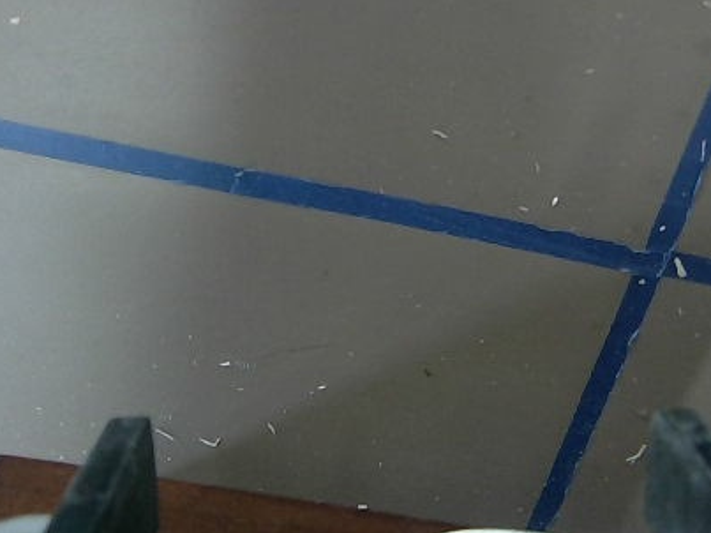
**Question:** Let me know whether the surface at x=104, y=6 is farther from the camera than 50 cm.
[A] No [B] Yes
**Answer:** A

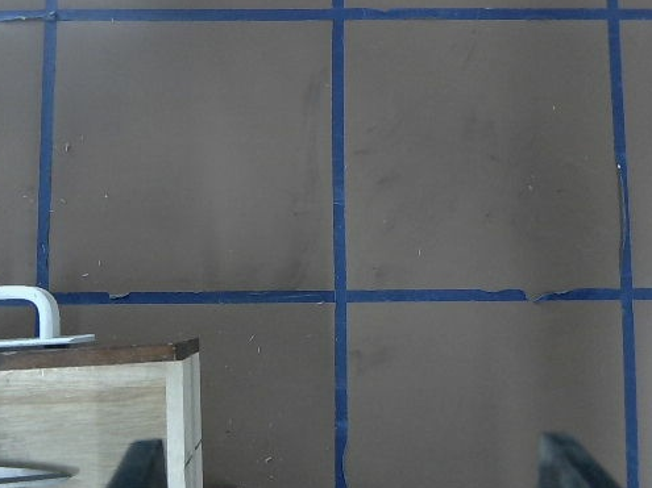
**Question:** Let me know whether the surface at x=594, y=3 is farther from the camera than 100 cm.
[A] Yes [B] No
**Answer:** B

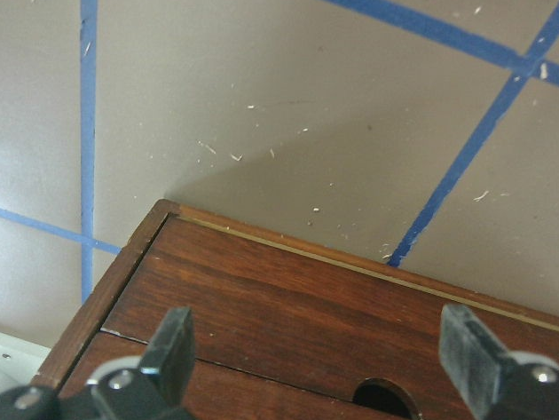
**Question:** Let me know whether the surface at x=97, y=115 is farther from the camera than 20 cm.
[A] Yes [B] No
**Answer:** A

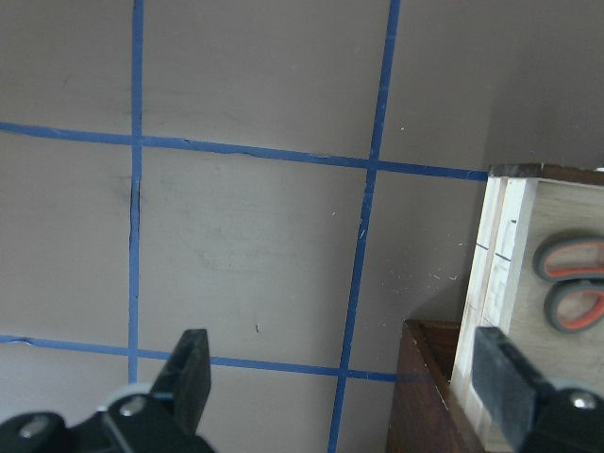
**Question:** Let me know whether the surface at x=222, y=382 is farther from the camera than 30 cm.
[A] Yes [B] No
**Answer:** A

